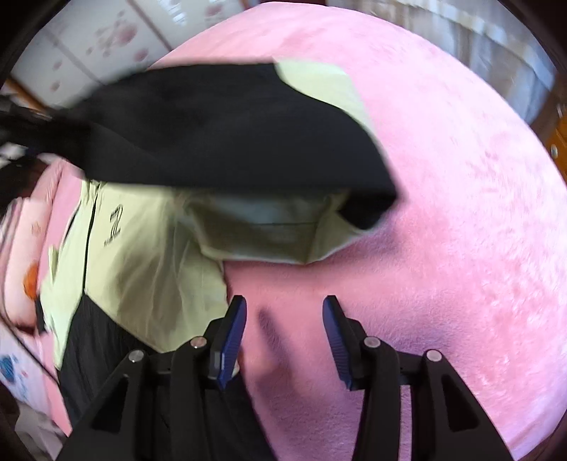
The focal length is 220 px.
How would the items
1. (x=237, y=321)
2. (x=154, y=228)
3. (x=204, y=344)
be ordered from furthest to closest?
(x=154, y=228)
(x=237, y=321)
(x=204, y=344)

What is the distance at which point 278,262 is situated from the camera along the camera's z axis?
0.14 m

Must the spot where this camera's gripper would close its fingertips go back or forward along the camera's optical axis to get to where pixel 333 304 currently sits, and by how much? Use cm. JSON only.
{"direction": "back", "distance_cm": 3.1}

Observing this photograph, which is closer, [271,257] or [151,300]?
[271,257]

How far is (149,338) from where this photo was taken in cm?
14.2

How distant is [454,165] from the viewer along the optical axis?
0.11 m

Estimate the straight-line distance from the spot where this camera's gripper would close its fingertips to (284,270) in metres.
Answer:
0.02

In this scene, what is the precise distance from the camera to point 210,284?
0.467 ft

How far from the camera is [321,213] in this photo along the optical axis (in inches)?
4.75

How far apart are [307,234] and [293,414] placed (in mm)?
113

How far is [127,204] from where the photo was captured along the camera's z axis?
21.6 cm

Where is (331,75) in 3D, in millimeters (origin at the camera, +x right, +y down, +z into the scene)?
(49, -175, 172)

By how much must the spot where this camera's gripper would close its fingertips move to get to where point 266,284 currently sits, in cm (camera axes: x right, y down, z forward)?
(-1.2, -1.2, 0.5)

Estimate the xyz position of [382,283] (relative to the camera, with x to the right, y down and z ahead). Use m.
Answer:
(0.055, 0.022, 0.112)

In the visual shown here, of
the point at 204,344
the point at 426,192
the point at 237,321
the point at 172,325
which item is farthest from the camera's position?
the point at 172,325

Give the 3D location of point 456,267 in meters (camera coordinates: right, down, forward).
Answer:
(0.101, 0.014, 0.098)

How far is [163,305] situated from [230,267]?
65 mm

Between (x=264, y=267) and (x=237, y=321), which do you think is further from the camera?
(x=264, y=267)

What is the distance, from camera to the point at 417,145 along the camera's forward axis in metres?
0.12

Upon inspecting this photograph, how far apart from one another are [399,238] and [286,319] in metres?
0.08

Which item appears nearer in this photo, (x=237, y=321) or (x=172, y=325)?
(x=237, y=321)

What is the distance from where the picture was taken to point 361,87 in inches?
6.15

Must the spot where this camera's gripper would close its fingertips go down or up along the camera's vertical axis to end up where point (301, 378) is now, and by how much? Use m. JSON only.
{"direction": "down", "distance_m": 0.043}

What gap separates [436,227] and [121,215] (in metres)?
0.32

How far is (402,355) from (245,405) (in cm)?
10.4

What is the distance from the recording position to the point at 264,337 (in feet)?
0.41

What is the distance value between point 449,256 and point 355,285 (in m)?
0.06
